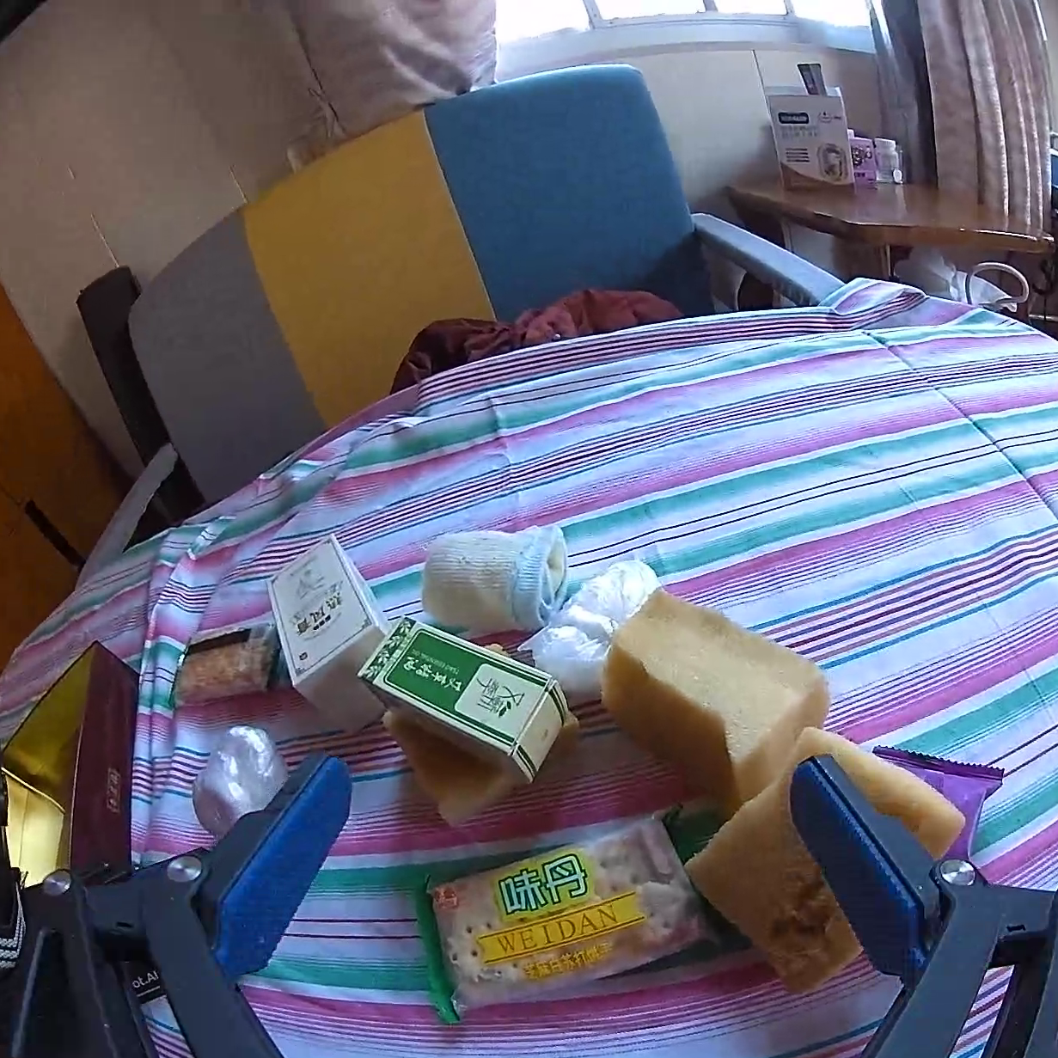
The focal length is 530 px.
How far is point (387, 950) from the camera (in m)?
0.178
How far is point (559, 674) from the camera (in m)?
0.214
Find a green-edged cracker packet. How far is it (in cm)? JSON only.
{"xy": [572, 912], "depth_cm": 15.9}
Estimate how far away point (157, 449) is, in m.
0.941
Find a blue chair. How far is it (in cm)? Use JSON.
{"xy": [555, 190], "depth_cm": 68.1}
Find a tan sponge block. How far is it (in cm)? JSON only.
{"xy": [786, 886], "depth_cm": 12.4}
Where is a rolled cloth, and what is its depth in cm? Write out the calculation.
Location: (486, 577)
Edge pixels: (422, 586), (566, 577)
Size in the image = √((566 − 422)² + (586 − 577)²) = 144 px
True size ≈ 7.3 cm
Distance from the camera = focal length × true size ÷ size in the image = 530 × 7.3 ÷ 144 = 26.9 cm
